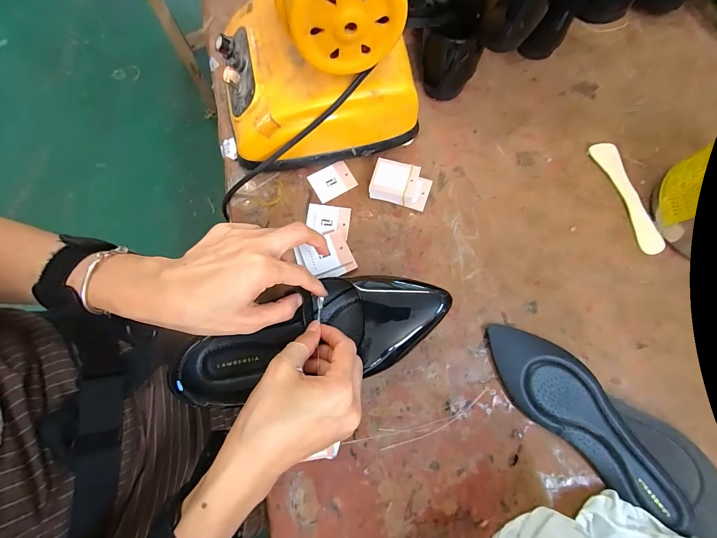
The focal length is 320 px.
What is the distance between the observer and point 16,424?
0.23 metres

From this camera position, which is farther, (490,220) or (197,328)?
(490,220)

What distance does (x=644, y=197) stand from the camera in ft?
1.24

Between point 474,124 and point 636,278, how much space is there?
0.26 m

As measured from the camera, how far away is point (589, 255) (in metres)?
0.36

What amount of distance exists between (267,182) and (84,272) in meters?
0.20

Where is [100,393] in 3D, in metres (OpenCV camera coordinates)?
(-0.235, 0.114, 0.290)

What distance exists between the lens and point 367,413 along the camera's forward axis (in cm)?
32.3

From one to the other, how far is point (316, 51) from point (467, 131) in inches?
8.49

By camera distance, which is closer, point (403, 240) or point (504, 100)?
point (403, 240)

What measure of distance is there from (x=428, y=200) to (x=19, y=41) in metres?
1.94

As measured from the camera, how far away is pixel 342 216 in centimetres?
36.8

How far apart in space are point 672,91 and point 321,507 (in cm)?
64.7

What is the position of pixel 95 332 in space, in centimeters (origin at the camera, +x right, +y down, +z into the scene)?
(-25.9, 6.3, 31.3)

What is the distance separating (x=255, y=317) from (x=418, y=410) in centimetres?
19.0

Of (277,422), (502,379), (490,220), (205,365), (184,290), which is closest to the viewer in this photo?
(277,422)

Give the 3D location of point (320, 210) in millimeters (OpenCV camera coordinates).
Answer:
(-45, -68, 370)

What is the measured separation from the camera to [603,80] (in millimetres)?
410

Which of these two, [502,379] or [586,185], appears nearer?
[502,379]

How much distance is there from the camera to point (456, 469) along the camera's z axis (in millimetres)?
308

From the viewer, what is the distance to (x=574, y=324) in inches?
13.52

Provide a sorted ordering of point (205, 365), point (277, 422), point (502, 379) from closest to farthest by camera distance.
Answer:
1. point (277, 422)
2. point (205, 365)
3. point (502, 379)

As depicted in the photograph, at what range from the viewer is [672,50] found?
0.42 m
